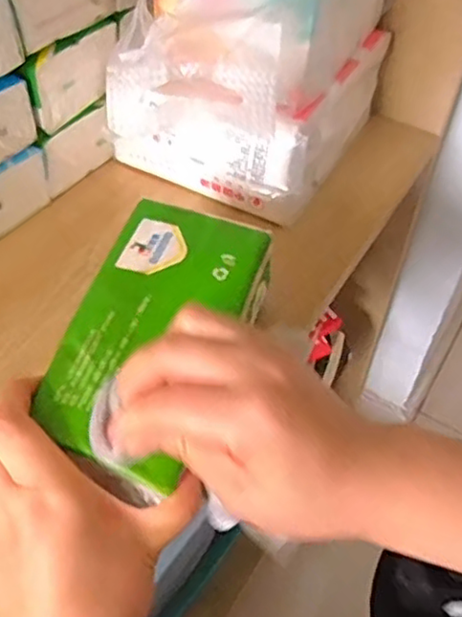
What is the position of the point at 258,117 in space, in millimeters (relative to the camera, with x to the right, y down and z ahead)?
(18, -124, 418)

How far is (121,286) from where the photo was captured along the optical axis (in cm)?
37.4

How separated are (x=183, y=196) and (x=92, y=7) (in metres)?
0.155

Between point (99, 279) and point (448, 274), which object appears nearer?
point (99, 279)

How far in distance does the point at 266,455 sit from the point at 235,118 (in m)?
0.245

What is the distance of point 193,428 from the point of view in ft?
0.920

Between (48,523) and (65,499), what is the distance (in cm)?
1.2

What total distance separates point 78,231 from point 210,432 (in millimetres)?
258

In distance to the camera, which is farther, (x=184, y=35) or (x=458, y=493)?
(x=184, y=35)

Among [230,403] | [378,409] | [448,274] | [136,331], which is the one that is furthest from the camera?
[378,409]

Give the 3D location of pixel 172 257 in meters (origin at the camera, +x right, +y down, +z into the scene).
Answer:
(-0.035, -0.030, 0.388)

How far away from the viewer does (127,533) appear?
312 mm

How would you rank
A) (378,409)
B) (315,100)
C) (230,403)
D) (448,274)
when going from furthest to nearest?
(378,409), (448,274), (315,100), (230,403)

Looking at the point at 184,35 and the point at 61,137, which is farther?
the point at 61,137

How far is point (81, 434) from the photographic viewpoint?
0.319 m

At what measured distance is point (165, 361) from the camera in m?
0.292

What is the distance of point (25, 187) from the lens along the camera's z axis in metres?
0.477

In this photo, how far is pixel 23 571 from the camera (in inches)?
11.52

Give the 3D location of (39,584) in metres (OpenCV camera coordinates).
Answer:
(-0.082, 0.118, 0.288)

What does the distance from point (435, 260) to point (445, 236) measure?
0.035 metres

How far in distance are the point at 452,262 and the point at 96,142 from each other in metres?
0.416

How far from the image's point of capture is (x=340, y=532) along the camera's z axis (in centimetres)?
29.4

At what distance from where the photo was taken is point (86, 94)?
1.578 feet
